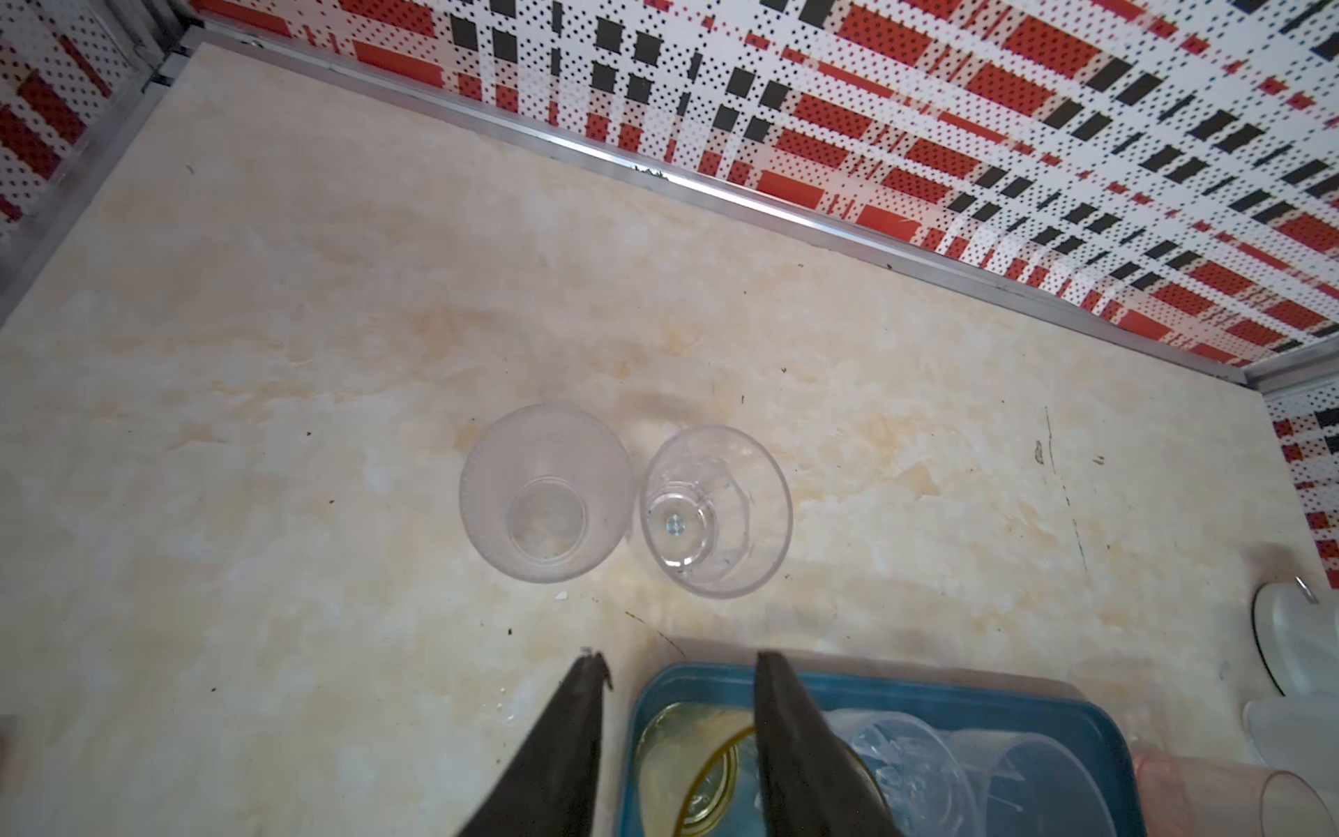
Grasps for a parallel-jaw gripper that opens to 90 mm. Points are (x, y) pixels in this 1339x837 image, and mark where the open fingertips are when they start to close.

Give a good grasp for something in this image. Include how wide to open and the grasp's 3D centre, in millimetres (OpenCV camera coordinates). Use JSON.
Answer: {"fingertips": [[452, 502], [630, 538]], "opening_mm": 89, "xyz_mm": [-66, 51, 237]}

